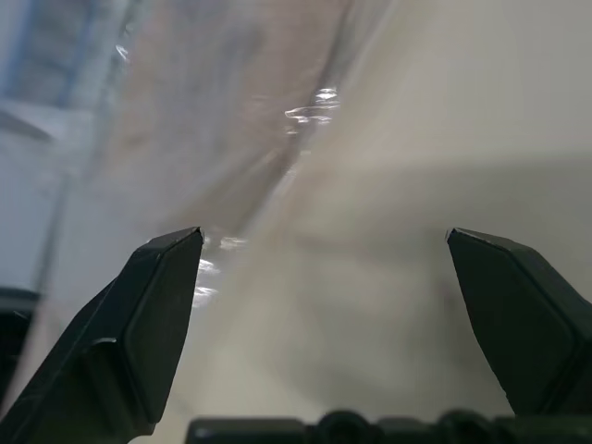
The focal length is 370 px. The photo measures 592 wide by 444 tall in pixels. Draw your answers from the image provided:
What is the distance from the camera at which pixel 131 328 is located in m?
0.06

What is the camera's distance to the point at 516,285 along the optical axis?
0.07 metres

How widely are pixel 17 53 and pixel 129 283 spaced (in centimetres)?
36.5

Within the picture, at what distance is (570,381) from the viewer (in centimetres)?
6.2

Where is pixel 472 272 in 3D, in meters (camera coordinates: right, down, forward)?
(0.044, 0.012, 0.090)

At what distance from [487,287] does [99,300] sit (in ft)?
0.27

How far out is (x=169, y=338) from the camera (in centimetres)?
7.5

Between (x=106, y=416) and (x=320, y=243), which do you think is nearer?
(x=106, y=416)

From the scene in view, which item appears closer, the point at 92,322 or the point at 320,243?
the point at 92,322

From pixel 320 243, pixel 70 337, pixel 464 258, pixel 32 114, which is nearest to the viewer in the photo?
pixel 70 337

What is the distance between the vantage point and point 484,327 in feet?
0.28

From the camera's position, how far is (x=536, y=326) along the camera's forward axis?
0.07 meters

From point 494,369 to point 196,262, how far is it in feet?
0.25

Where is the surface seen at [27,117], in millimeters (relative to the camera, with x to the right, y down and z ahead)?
(-227, -90, 309)

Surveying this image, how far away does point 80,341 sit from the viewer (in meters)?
0.06

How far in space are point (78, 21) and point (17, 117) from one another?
0.367 feet

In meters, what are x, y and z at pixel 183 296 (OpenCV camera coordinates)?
(-0.026, 0.017, 0.085)

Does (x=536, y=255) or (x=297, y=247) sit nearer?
(x=536, y=255)

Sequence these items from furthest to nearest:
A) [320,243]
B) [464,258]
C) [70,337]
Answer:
[320,243] > [464,258] > [70,337]

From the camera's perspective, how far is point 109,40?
0.35 meters

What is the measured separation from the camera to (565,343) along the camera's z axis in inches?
2.39
